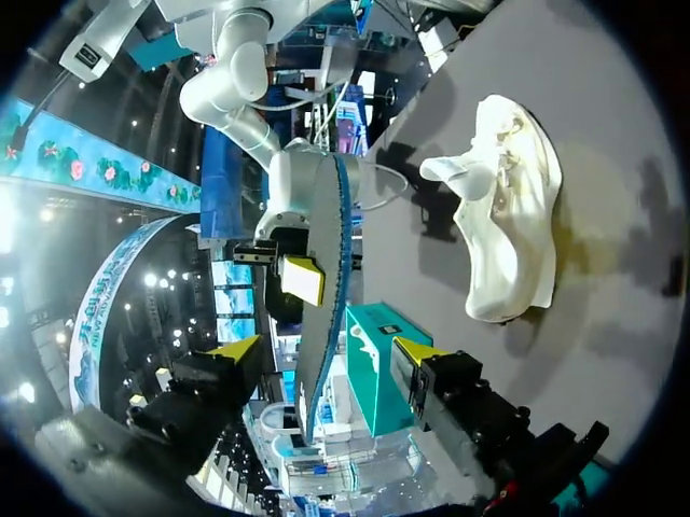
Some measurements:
The difference in camera distance, point <432, 206> minus point <507, 297>, is 284 millimeters.
Point <507, 297> and the insole at <325, 324> sit about 196 millimeters from each other.
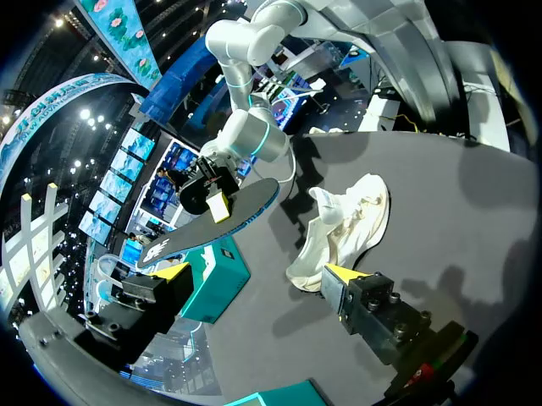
The difference in camera distance, point <196, 269> minus the insole at <217, 229>, is 662 millimeters.
The shoe at <347, 224> and the insole at <217, 229> sit about 220 millimeters from each other.
